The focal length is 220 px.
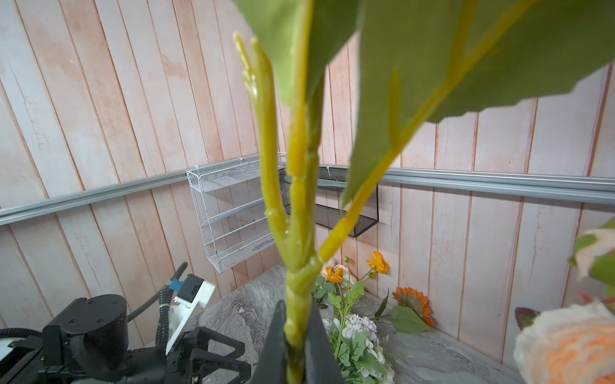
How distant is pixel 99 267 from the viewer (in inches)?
23.16

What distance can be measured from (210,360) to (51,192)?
57.8 centimetres

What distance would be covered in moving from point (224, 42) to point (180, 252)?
68.8 cm

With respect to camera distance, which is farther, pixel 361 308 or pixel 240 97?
pixel 240 97

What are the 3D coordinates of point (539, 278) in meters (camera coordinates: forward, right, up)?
(0.397, 0.459, -0.156)

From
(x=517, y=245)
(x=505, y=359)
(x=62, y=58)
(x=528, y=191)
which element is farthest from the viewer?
(x=62, y=58)

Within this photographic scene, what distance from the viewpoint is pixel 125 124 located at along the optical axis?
1.945 feet

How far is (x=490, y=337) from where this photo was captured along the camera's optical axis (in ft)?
1.563

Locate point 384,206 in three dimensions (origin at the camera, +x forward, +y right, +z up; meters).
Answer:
(0.605, 0.261, -0.048)

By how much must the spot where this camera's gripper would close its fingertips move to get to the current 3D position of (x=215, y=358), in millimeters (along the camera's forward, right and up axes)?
(170, -94, -147)

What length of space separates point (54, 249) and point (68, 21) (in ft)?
1.711

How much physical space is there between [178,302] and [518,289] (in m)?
0.623

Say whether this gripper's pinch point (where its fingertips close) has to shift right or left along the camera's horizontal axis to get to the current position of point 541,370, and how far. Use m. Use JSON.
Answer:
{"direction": "right", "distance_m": 0.133}

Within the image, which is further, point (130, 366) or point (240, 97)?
point (240, 97)

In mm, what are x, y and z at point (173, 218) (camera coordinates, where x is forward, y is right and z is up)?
(692, -382, -91)

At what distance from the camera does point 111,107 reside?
0.573 m

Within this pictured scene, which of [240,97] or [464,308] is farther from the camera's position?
[240,97]

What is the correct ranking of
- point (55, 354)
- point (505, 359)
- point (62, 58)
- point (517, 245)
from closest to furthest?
point (55, 354) < point (517, 245) < point (505, 359) < point (62, 58)

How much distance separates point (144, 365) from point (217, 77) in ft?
2.412

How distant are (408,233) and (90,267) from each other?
0.856 metres

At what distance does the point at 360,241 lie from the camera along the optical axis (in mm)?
699

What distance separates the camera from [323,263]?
3.06 inches

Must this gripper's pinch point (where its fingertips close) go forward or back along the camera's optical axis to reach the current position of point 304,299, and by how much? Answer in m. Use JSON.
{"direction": "back", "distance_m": 0.019}

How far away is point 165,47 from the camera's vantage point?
63.4 cm

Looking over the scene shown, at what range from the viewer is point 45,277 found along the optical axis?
525 millimetres

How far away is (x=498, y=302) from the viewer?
1.479 ft

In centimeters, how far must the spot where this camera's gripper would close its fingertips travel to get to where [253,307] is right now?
69.2
